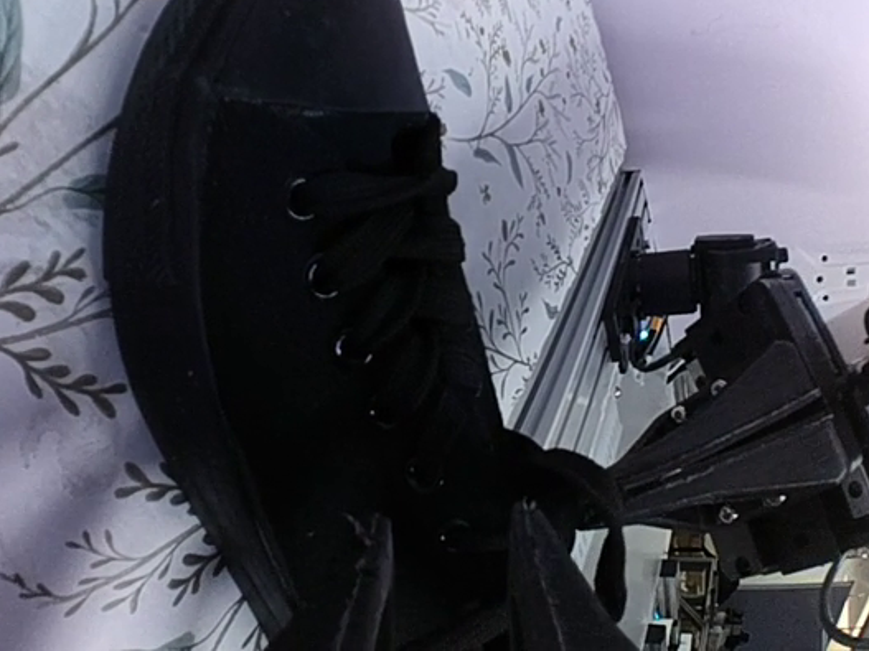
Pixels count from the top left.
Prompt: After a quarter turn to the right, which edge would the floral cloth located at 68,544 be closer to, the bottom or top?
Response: top

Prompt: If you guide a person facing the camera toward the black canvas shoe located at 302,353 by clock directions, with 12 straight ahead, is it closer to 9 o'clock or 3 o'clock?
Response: 3 o'clock

